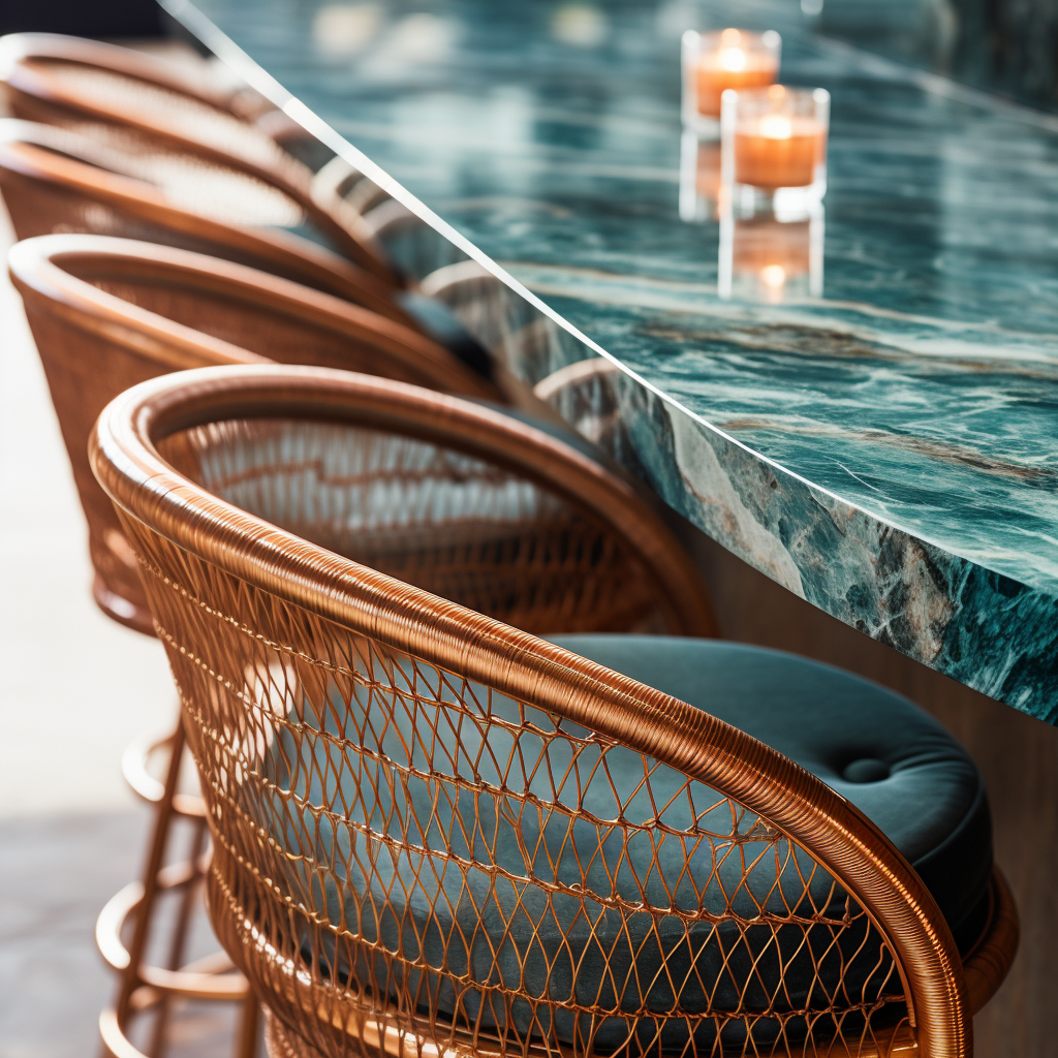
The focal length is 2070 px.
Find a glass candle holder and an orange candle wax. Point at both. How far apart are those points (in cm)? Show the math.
Glass candle holder: at (775, 144), depth ≈ 156.7 cm
Orange candle wax: at (779, 151), depth ≈ 156.6 cm
Gap across the image ≈ 0.7 cm
Depth gap = 156.7 − 156.6 = 0.1 cm
Straight-line distance = √(gap across the image² + depth gap²) = √(0.7² + 0.1²) = 0.7 cm
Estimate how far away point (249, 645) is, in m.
1.101
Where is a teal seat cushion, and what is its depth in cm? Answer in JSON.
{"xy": [568, 857], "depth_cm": 111.7}
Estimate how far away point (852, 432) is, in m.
1.129
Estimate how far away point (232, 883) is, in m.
1.190
